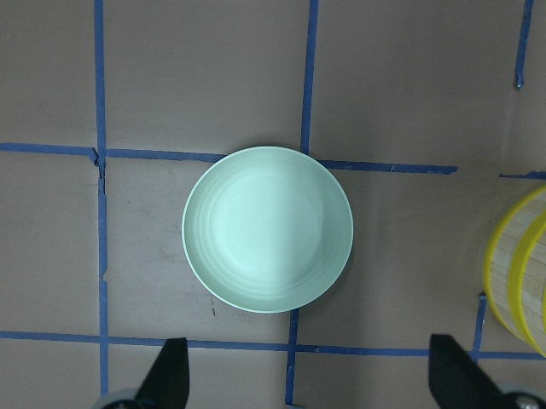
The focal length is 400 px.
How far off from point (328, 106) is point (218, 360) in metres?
0.350

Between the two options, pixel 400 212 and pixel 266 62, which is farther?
pixel 400 212

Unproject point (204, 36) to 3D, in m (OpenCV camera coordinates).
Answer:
(-0.081, -0.194, 0.451)

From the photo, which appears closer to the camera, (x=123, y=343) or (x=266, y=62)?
(x=266, y=62)

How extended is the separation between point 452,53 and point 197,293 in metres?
0.421

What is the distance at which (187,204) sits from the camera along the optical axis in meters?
0.451

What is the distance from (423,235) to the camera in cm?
49.3

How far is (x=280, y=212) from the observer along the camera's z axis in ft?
1.576

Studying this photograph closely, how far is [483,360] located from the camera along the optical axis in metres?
0.522

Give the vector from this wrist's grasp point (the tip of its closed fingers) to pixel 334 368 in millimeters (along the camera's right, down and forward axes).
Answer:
(66, 157, 360)

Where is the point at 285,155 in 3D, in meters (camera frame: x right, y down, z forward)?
(0.012, -0.058, 0.454)

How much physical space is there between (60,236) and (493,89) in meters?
0.549

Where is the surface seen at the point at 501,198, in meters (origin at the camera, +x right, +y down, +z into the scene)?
(0.278, -0.009, 0.487)

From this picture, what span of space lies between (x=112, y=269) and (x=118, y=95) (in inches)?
8.36

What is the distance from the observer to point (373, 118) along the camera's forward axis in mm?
468

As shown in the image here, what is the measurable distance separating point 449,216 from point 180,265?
33.9cm

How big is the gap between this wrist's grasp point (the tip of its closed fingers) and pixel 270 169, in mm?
326

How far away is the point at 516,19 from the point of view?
1.484 feet

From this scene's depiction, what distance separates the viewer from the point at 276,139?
471 mm

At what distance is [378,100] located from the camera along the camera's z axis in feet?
1.526

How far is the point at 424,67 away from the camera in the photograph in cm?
46.0

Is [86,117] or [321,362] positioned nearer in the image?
[86,117]

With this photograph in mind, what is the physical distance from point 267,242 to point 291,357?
0.159 m

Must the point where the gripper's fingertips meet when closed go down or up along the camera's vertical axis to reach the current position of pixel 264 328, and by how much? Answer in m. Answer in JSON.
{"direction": "down", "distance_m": 0.100}

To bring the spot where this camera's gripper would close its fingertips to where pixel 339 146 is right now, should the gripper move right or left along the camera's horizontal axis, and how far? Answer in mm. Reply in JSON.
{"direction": "right", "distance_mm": 65}
